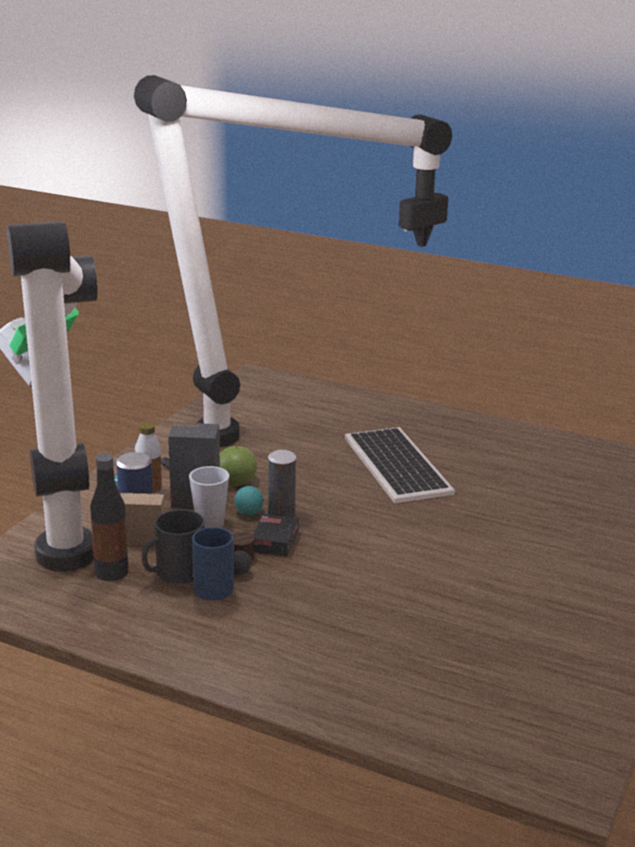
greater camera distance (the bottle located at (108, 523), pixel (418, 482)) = Pixel (418, 482)
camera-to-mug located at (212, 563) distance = 2.0 m
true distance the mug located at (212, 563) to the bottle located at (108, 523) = 0.2 m
